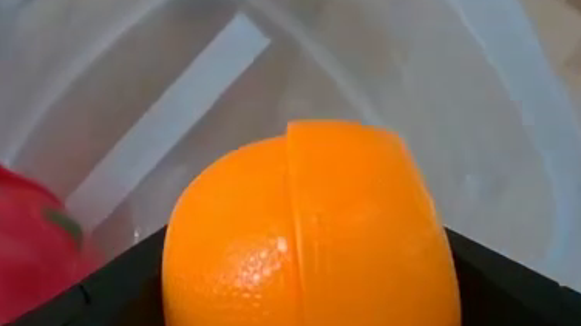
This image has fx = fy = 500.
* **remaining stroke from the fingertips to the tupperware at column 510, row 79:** 6.0 centimetres
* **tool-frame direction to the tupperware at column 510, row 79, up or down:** up
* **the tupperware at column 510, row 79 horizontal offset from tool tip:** 6.6 centimetres right
